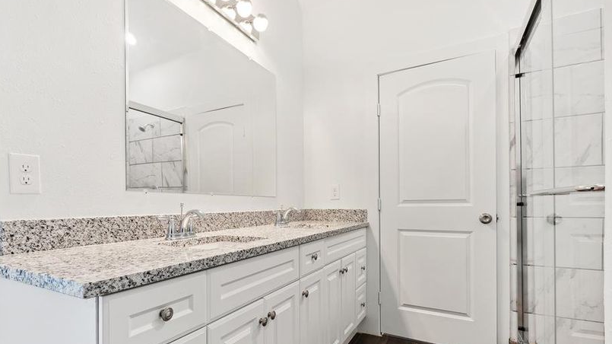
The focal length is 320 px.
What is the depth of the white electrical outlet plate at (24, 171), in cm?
97.8
